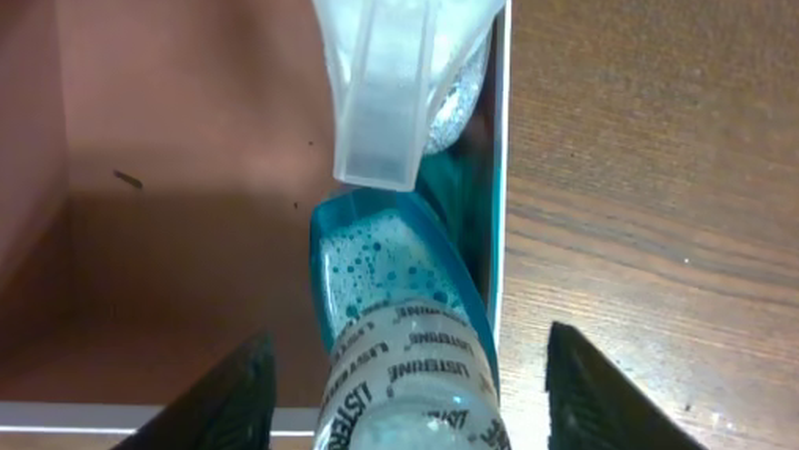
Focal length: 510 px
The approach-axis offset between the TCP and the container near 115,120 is 6.2 inches.
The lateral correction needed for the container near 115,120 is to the left.
